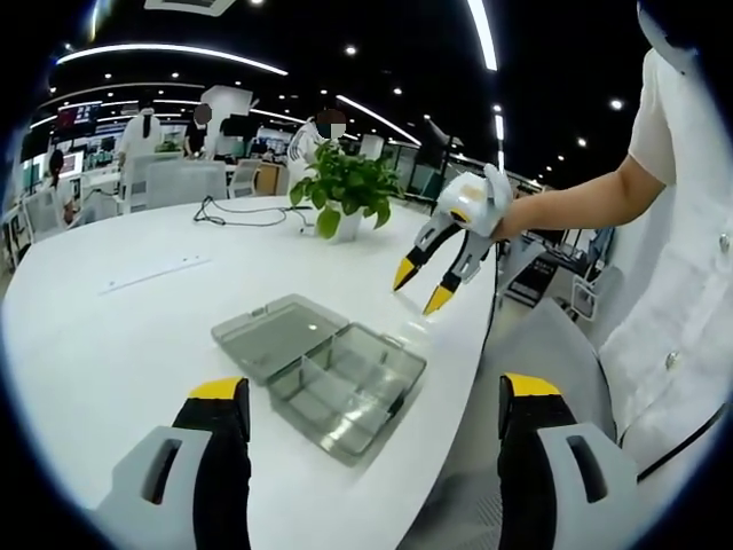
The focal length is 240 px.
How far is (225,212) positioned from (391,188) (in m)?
0.632

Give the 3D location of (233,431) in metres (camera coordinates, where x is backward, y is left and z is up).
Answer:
(-0.061, 0.049, -0.055)

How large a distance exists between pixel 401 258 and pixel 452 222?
46.4 centimetres

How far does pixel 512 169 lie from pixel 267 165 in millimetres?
5647

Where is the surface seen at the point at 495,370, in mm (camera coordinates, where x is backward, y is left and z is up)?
(-319, -192, -150)

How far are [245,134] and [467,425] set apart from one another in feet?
13.297

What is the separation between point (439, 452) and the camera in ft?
0.683

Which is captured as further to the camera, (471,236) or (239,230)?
(239,230)

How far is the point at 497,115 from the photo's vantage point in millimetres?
3304

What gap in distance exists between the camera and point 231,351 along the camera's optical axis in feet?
0.783

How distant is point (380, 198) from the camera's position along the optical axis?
0.683m

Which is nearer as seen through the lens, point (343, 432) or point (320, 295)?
point (343, 432)

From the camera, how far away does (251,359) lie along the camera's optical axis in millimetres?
241

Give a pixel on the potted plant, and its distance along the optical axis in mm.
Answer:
(344, 195), 669 mm

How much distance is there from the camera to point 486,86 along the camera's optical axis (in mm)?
2646

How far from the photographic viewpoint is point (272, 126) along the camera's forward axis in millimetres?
4531

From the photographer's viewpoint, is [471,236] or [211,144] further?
[211,144]

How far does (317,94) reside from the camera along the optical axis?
4.061 m
